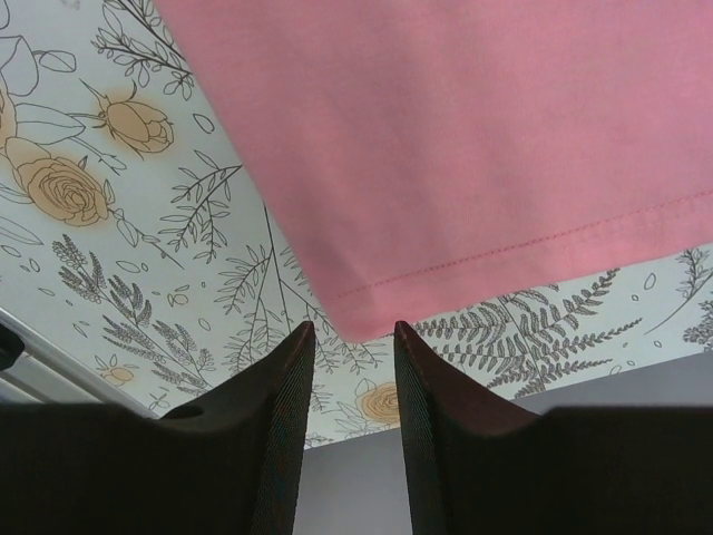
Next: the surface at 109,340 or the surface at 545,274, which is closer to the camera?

The surface at 545,274.

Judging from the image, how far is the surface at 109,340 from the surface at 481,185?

172 mm.

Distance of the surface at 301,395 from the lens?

109 mm.

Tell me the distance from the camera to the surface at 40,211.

151 mm.

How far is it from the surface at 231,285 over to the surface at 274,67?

87 mm.

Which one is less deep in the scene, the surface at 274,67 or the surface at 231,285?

The surface at 274,67.

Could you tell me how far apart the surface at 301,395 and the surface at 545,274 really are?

107 mm.

